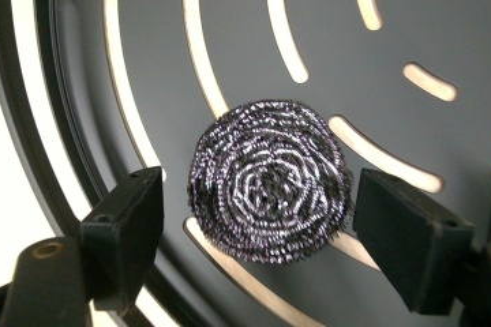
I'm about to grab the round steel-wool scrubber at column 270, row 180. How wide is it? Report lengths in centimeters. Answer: 5.4
